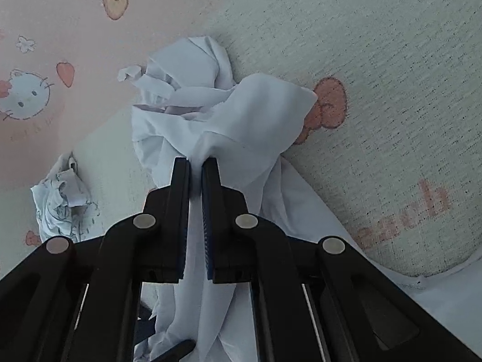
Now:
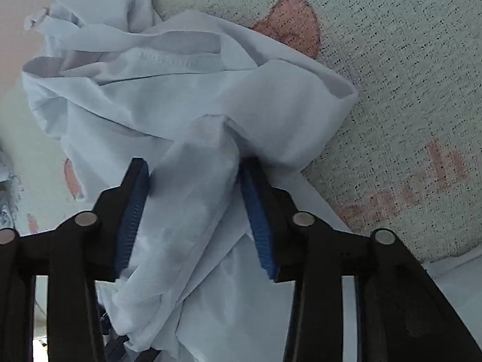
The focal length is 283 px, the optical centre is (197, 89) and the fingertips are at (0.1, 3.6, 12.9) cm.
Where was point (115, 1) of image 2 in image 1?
[205, 71]
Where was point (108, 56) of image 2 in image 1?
[201, 109]
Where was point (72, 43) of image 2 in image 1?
[173, 100]
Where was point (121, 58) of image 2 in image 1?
[211, 110]
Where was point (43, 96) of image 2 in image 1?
[145, 132]
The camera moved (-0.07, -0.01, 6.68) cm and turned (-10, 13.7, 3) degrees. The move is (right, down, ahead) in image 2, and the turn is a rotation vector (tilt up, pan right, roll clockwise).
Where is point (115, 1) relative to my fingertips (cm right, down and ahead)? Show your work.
Same point in image 1: (205, 71)
Lens distortion: too large to triangulate
Depth by eye: about 17.5 cm
Right of the camera: about -5.4 cm
Down from the camera: about -5.8 cm
Offset = (right, down, depth) - fingertips = (-5.4, -5.8, 17.5) - (0.1, 3.6, 12.9) = (-5.5, -9.4, 4.6) cm
Is that point where the fingertips would close? no
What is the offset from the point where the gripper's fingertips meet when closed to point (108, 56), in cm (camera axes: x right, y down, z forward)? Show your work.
Same point in image 1: (201, 109)
Lens distortion: too large to triangulate
Depth by eye: about 16.0 cm
Right of the camera: about -5.2 cm
Down from the camera: about -1.9 cm
Offset = (right, down, depth) - fingertips = (-5.2, -1.9, 16.0) - (0.1, 3.6, 12.9) = (-5.3, -5.5, 3.1) cm
Is that point where the fingertips would close? no
